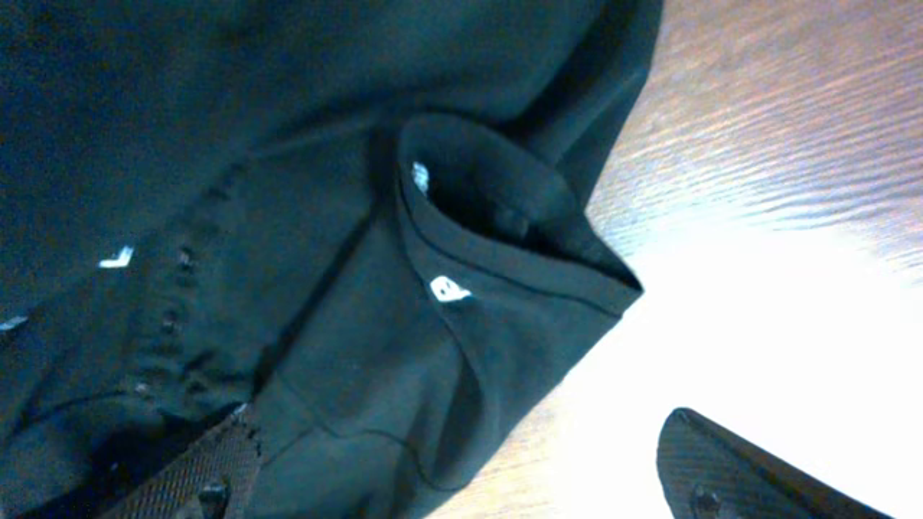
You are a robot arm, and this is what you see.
1. What is the current distance between the fingertips and the black T-shirt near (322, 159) (inches)? Reply in plain English.
Roughly 6.4 inches.
